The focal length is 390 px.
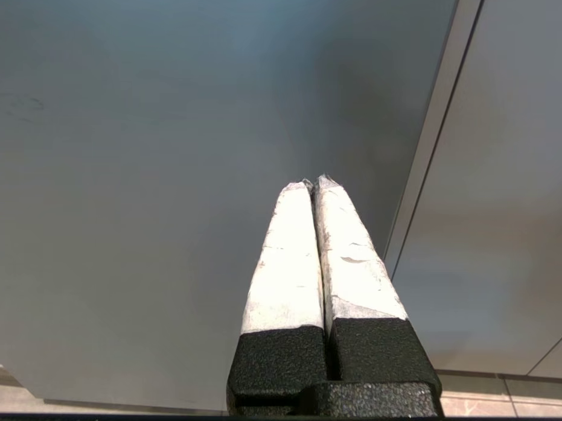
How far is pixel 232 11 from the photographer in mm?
285

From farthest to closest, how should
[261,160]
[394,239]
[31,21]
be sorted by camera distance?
1. [394,239]
2. [261,160]
3. [31,21]

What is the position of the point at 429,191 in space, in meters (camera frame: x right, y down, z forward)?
(0.166, -0.021, 0.439)

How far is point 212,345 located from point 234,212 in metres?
0.296

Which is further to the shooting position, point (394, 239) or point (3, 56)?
point (394, 239)

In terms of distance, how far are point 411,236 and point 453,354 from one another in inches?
14.36

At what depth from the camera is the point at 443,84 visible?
0.348 m

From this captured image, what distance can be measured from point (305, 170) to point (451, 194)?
181 mm

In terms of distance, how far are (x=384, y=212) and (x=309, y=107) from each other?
159 mm

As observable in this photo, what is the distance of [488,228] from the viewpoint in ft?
1.582

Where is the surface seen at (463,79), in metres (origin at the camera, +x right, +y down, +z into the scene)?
(0.161, -0.116, 0.347)

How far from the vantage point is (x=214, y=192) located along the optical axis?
0.401 meters

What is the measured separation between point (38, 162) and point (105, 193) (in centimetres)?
6.6

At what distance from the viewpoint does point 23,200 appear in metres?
0.406

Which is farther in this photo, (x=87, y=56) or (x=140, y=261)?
(x=140, y=261)

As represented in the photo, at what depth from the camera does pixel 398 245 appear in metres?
0.501

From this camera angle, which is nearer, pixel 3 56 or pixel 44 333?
pixel 3 56

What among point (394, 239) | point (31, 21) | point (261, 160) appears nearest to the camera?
point (31, 21)

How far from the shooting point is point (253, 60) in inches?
12.12

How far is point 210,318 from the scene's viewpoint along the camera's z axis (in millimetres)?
566

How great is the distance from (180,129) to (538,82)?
322 millimetres

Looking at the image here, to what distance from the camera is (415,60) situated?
31.5 cm

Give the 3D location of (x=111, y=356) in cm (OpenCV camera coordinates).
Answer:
(-28.1, 24.3, 64.3)
